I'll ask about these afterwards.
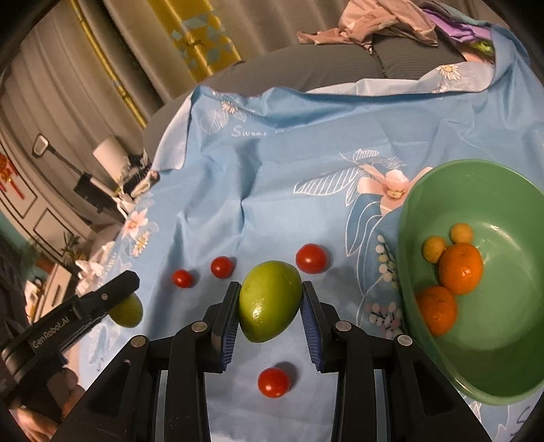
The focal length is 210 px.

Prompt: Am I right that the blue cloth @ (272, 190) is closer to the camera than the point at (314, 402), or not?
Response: No

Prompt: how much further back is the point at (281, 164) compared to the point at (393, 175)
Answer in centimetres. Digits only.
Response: 11.6

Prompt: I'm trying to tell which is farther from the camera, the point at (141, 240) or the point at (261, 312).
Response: point at (141, 240)

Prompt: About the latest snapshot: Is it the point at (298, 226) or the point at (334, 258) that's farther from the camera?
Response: point at (298, 226)

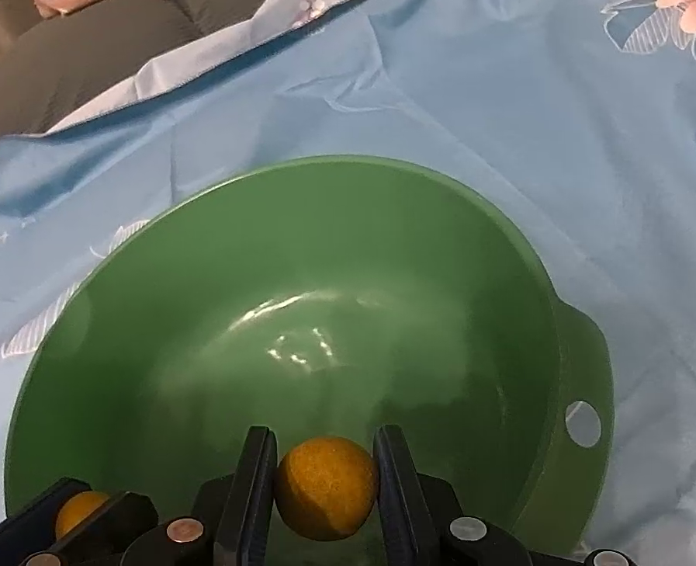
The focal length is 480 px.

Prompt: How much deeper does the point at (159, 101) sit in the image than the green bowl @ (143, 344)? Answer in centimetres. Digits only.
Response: 26.9

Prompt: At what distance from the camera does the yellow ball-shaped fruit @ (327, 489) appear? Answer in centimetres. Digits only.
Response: 9.8

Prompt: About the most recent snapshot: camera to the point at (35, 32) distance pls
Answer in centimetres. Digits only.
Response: 47.6

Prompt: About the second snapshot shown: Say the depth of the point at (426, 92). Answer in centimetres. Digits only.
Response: 37.8

